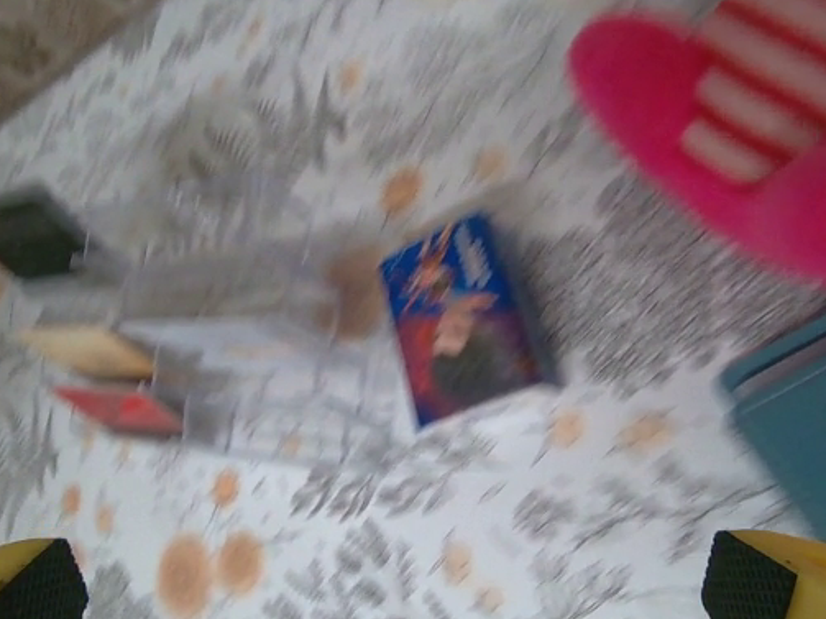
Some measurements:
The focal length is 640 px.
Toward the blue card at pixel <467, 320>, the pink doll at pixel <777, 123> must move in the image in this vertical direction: down.
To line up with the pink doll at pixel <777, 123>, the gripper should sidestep right.
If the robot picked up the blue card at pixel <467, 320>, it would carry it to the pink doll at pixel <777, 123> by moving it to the right in the frame.
